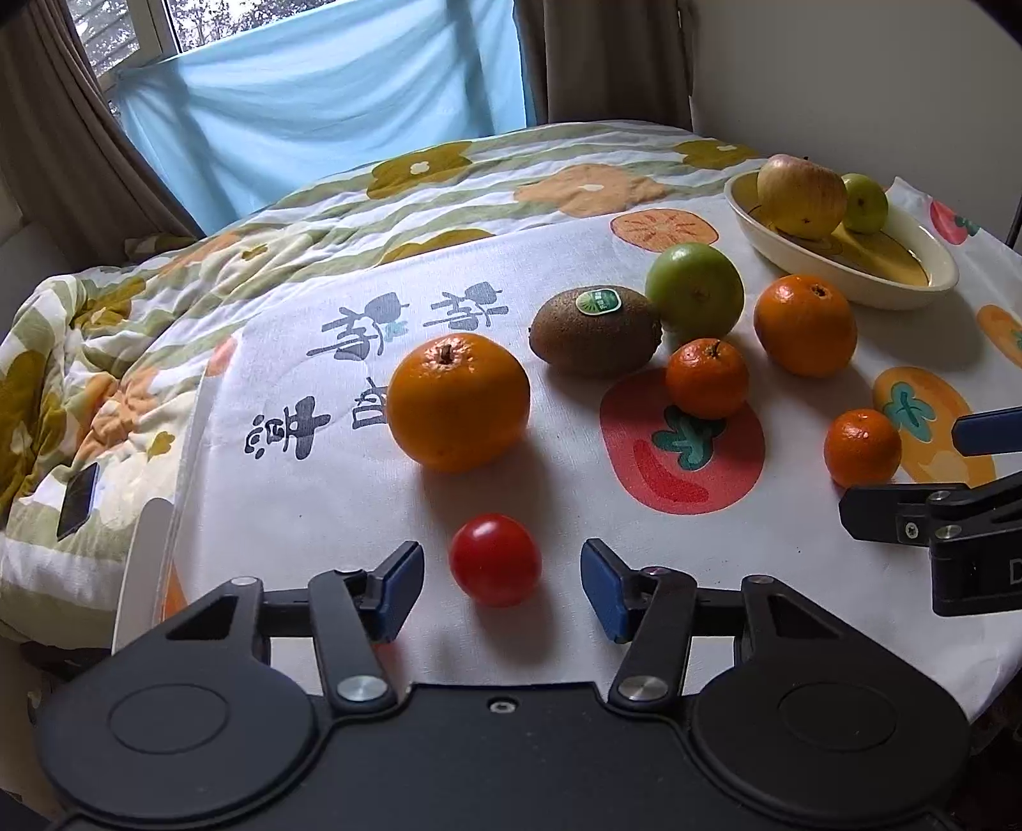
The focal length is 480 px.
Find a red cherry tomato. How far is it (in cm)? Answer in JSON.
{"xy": [495, 560], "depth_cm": 14.5}
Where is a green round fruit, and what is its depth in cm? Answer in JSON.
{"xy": [695, 291], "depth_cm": 21.3}
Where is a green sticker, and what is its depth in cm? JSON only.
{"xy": [598, 303], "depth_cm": 21.4}
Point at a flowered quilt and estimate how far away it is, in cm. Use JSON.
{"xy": [96, 358], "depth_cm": 69.7}
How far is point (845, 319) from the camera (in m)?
0.186
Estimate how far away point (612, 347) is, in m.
0.213
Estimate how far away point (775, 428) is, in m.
0.198
